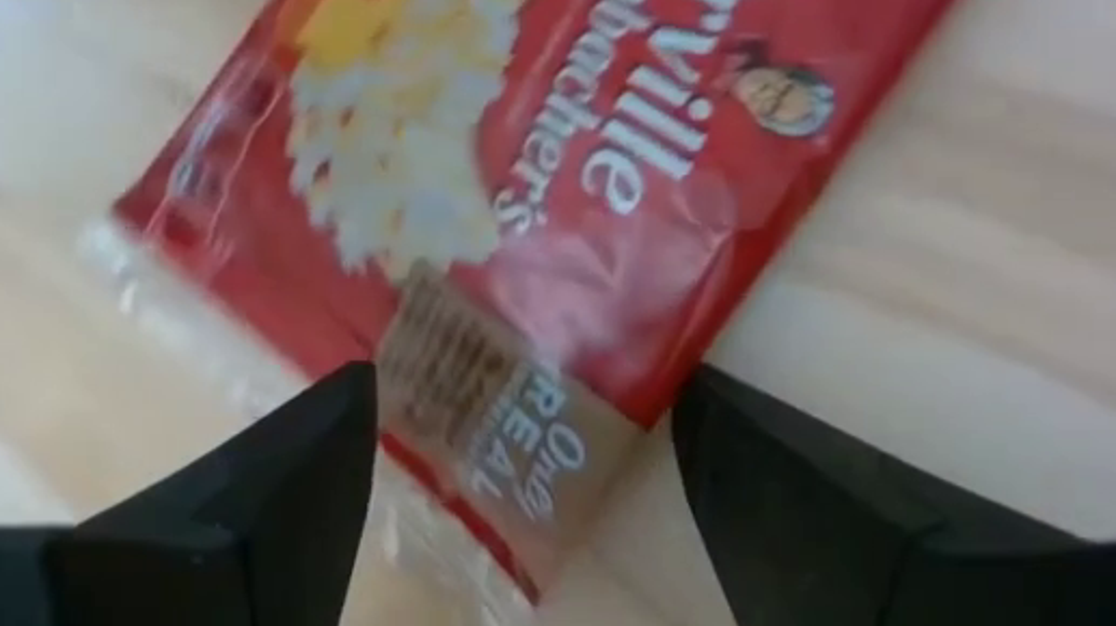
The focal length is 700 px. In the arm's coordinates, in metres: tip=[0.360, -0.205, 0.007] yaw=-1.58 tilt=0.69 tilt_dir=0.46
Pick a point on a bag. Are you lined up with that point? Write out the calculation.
Bag: pixel (519, 206)
Where the gripper would land, going straight down: (531, 395)
Gap right in the image: about 0.000 m
Gap up in the image: about 0.029 m
Image right, in the arm's axes = (cos(yaw), sin(yaw)) = (cos(-1.58), sin(-1.58)) = (-0.009, -1.000)
Image up, in the arm's axes = (-sin(yaw), cos(yaw)) = (1.000, -0.009)
Move = gap right * image right + gap up * image up = 0.000 * (-0.009, -1.000) + 0.029 * (1.000, -0.009) = (0.029, 0.000) m
New position = tip + move = (0.360, -0.205) + (0.029, 0.000) = (0.389, -0.205) m
Length of the move = sqrt(0.029^2 + 0.000^2) = 0.029 m
Lined up (within 0.02 m)? 0.029 >= 0.02, so no
